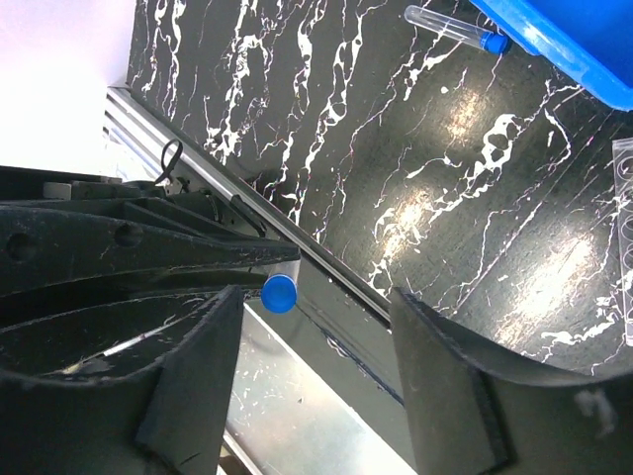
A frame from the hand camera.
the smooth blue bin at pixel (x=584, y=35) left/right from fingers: right by 18 centimeters
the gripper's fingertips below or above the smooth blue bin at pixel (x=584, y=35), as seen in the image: below
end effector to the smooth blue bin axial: 19 centimeters
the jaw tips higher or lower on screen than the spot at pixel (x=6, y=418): higher
